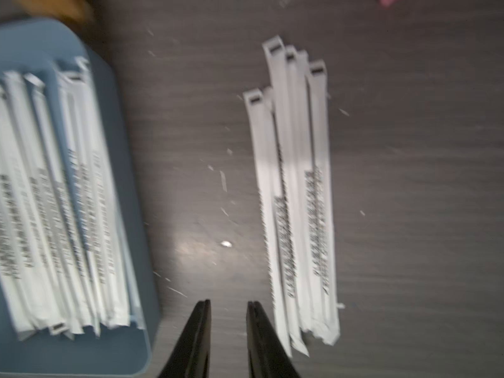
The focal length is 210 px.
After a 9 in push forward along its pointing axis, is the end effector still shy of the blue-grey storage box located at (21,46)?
no
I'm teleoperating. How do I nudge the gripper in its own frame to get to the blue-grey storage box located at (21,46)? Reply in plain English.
In the end effector's own frame, reaching the blue-grey storage box located at (21,46) takes a move of 6.1 in left, 4.2 in up and 4.5 in forward.
